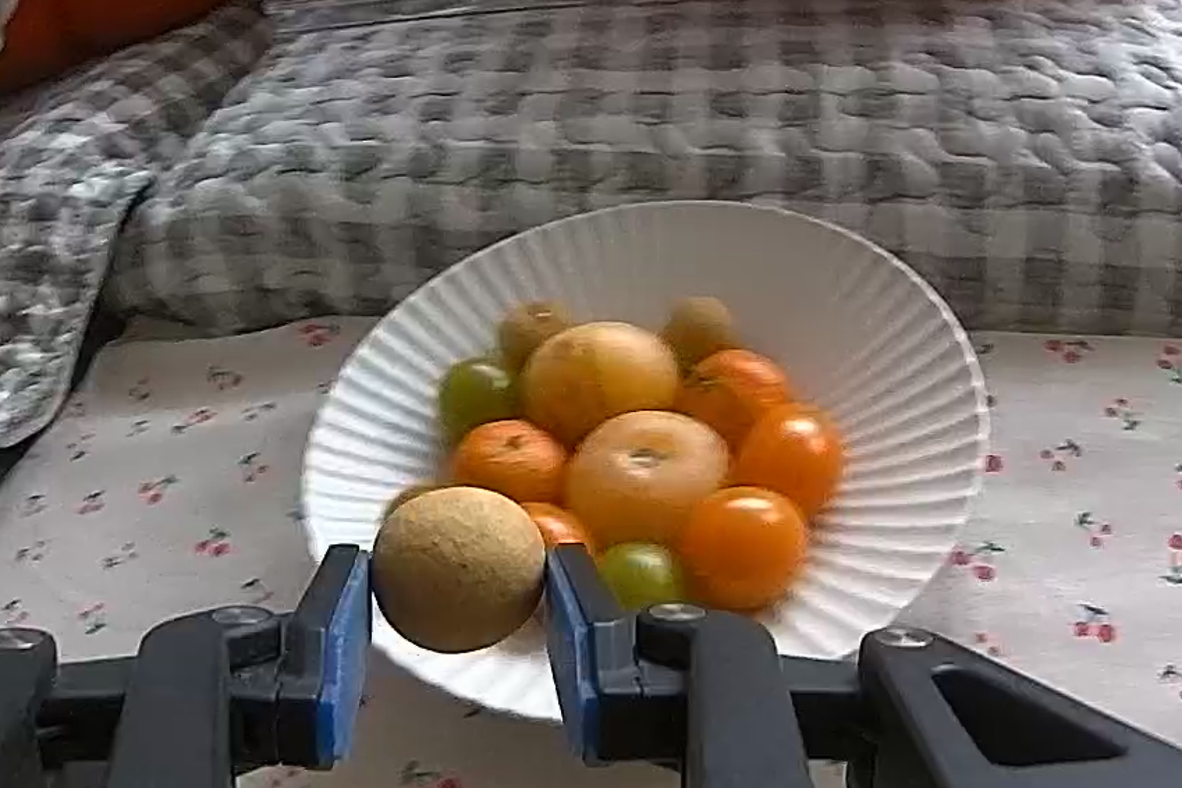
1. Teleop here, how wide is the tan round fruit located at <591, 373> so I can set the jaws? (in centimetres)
3.0
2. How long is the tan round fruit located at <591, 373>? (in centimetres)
5.0
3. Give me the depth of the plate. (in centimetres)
32.2
